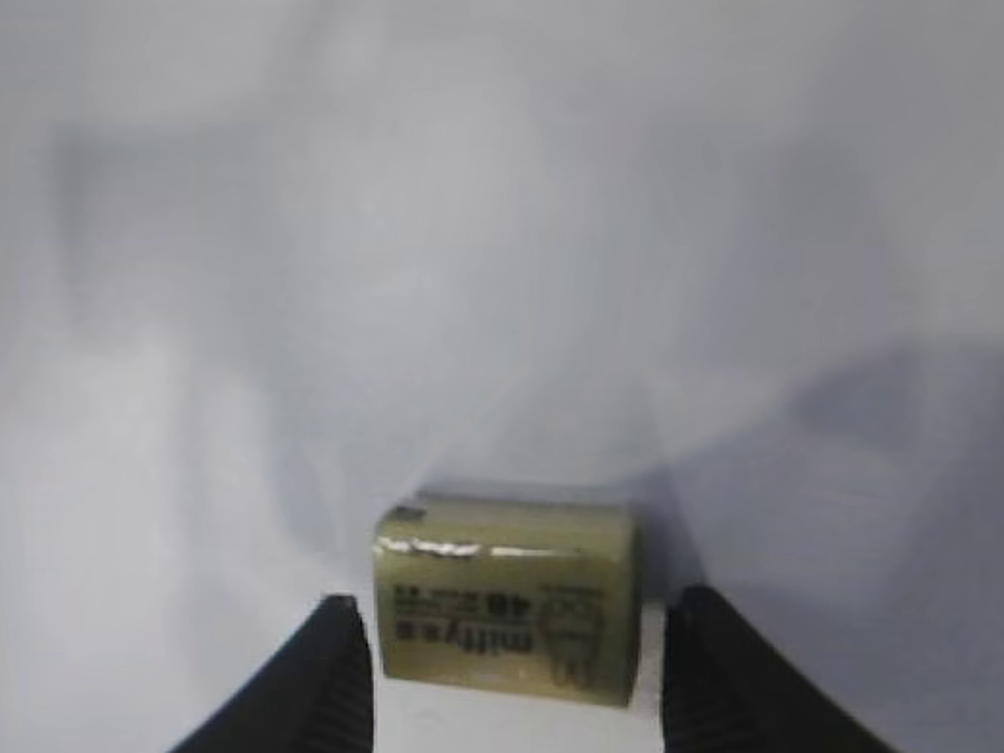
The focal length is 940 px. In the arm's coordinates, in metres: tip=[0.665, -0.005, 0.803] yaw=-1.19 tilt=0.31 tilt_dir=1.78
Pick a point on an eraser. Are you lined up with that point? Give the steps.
Eraser: at (506, 600)
Spot straight below the gripper: (513, 620)
Offset right in the picture ≈ 0.002 m
Offset up in the picture ≈ 0.011 m
Picture right, in the arm's axes = (cos(yaw), sin(yaw)) = (cos(-1.19), sin(-1.19)) = (0.372, -0.928)
Picture up, in the arm's axes = (-sin(yaw), cos(yaw)) = (0.928, 0.372)
Move = offset right * picture right + offset up * picture up = 0.002 * (0.372, -0.928) + 0.011 * (0.928, 0.372) = (0.011, 0.002) m
Goal = tip + move = (0.665, -0.005) + (0.011, 0.002) = (0.676, -0.003) m
Length of the move = sqrt(0.011^2 + 0.002^2) = 0.011 m
Lined up (within 0.02 m)? 0.011 < 0.02, so yes
